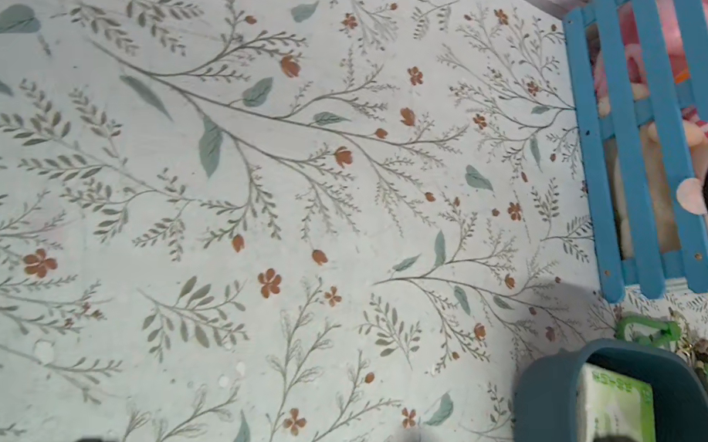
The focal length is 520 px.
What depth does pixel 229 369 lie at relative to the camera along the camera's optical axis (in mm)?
321

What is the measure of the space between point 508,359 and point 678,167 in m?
0.217

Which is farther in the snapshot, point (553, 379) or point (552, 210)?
point (552, 210)

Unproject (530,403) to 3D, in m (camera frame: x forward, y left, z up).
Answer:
(0.402, -0.134, -0.128)

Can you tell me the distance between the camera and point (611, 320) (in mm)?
494

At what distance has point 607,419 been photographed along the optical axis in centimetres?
37.1

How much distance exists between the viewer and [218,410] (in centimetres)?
31.4

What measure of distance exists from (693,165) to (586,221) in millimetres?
106

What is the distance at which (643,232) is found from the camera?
464 millimetres

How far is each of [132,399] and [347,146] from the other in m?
0.211

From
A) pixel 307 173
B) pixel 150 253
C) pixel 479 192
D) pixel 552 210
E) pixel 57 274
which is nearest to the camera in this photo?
pixel 57 274

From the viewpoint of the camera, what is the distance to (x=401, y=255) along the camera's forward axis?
0.397m

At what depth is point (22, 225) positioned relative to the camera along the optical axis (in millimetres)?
286

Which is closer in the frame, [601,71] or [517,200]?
[517,200]

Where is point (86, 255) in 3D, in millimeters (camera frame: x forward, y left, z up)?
(298, 149, -17)

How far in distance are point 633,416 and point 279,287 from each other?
0.889ft

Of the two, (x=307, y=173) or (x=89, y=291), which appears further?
(x=307, y=173)

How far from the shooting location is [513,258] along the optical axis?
45.2 centimetres

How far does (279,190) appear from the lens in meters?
0.362

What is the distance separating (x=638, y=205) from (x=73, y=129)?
0.459 meters

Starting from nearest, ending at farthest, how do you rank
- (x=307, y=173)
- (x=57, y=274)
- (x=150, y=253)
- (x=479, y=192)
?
(x=57, y=274) < (x=150, y=253) < (x=307, y=173) < (x=479, y=192)

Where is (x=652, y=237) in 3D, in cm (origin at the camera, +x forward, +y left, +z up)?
(45.7, -26.6, -1.2)

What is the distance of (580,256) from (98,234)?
41.0 cm
